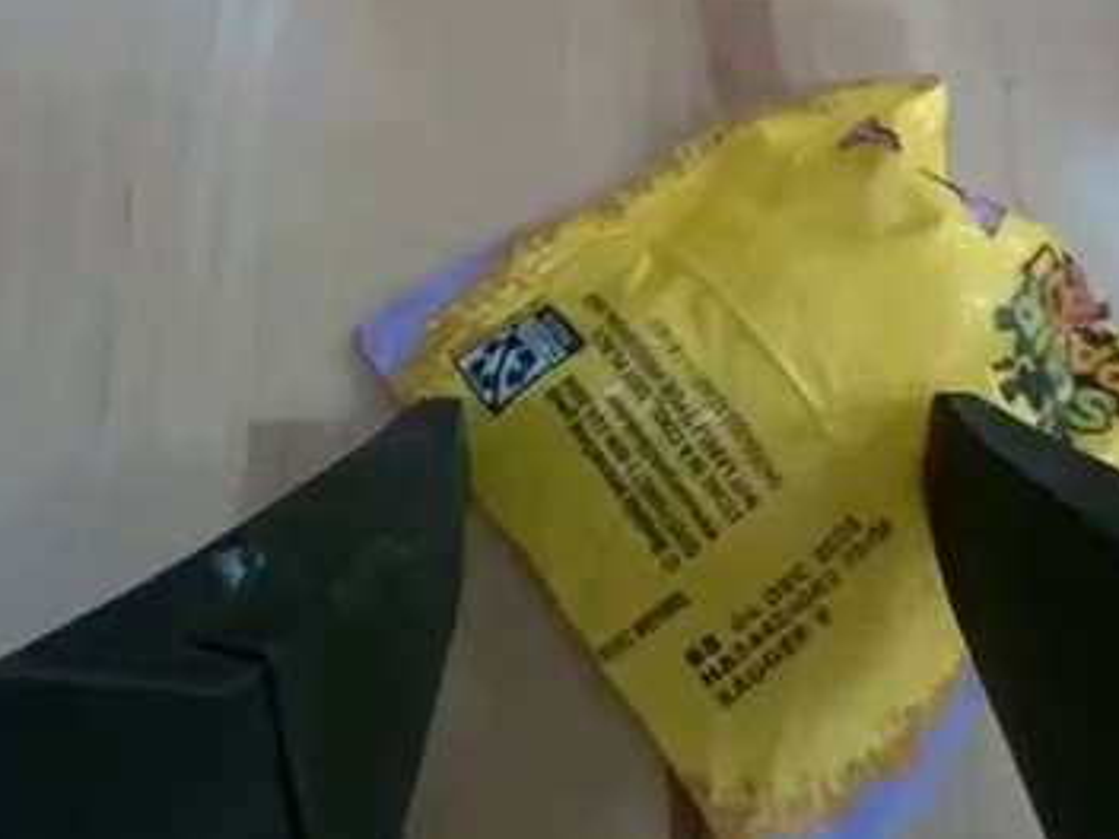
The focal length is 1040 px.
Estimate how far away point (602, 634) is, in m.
0.105
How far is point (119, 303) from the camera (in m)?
0.110
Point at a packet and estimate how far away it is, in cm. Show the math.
Position in the image: (697, 354)
Endpoints: (572, 622), (1074, 258)
Apparent size = sqrt((1074 - 572)^2 + (622 - 258)^2) = 620 px
Real size ≈ 7.1 cm
Depth = focal length * real size / apparent size = 1040 * 7.1 / 620 = 11.9 cm
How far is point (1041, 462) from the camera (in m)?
0.090
